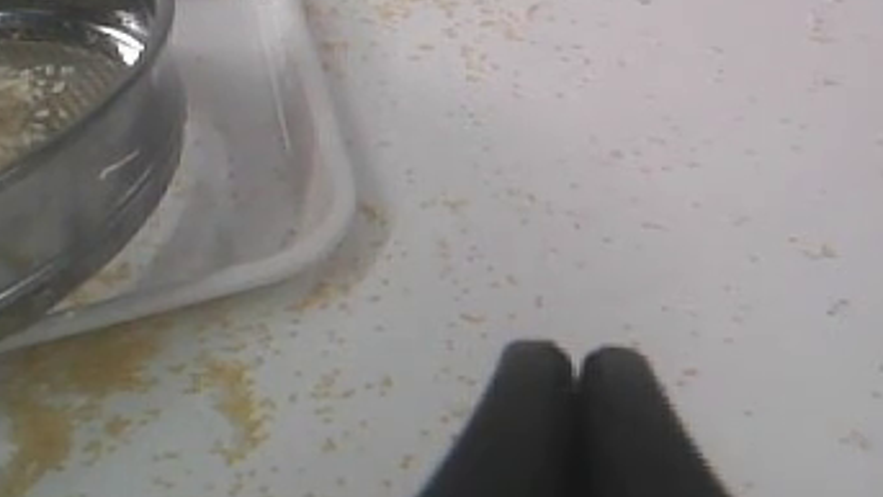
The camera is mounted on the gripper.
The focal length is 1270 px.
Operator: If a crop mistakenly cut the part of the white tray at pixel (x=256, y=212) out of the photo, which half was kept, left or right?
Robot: Right
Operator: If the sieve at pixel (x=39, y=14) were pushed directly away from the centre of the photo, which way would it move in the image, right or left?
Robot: Left
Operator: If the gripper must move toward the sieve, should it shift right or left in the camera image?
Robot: Left
